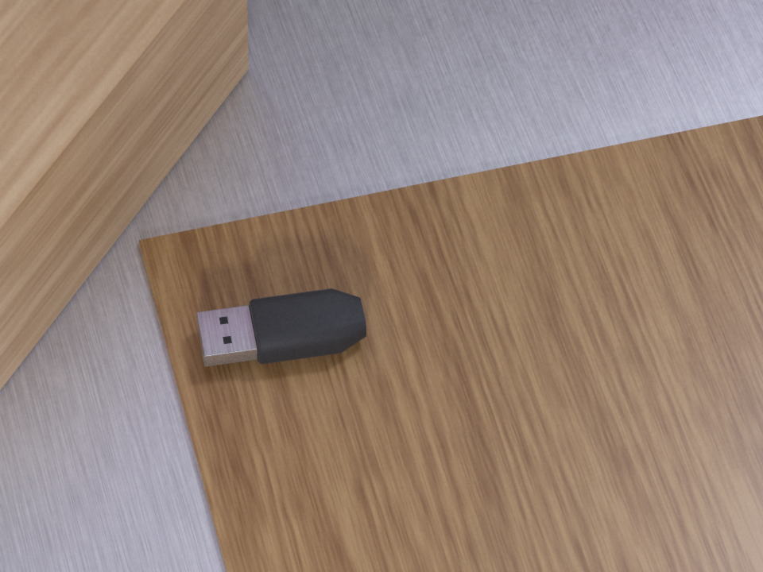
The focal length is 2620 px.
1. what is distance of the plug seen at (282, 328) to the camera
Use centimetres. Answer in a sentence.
The photo places the plug seen at (282, 328) at a depth of 58 centimeters.
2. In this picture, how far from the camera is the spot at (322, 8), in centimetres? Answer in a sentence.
The distance from the camera to the spot at (322, 8) is 64 centimeters.
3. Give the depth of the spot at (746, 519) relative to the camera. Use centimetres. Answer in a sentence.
From where the picture was taken, the spot at (746, 519) is about 56 centimeters away.
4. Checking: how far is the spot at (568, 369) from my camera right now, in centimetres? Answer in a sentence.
The z-distance from the camera to the spot at (568, 369) is 58 centimeters.
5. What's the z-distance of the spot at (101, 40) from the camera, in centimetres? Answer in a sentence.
From the lens, the spot at (101, 40) is about 57 centimeters away.
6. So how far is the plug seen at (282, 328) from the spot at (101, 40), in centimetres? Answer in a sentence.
The segment joining the plug seen at (282, 328) and the spot at (101, 40) has a length of 7 centimeters.
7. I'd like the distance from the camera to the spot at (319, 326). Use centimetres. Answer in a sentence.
Along the camera's viewing axis, the spot at (319, 326) is 58 centimeters out.
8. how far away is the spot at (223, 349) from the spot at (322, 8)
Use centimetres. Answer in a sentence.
The real-world distance between the spot at (322, 8) and the spot at (223, 349) is approximately 11 centimeters.
